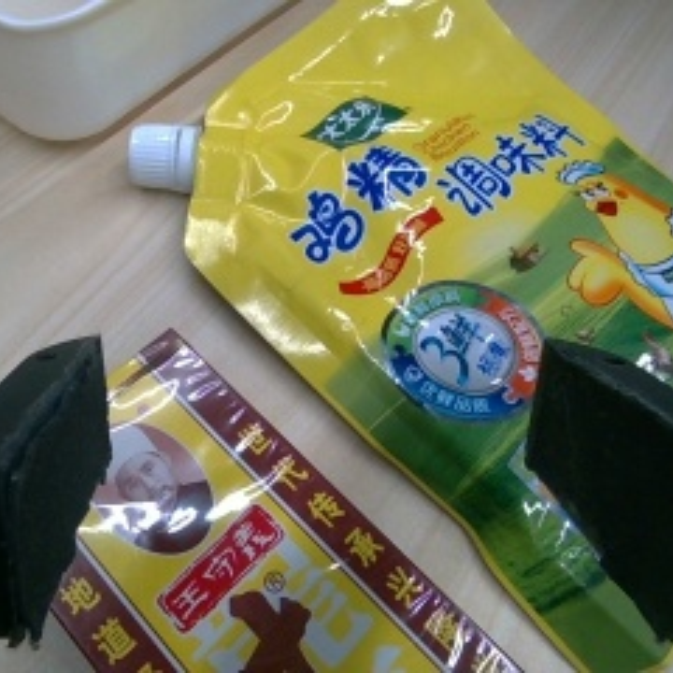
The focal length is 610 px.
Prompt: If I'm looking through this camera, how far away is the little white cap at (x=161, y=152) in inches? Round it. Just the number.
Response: 7

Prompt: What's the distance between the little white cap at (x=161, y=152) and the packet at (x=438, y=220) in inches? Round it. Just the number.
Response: 3

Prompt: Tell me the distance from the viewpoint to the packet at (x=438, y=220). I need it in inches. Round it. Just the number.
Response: 7

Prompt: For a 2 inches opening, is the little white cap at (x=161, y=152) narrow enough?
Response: yep

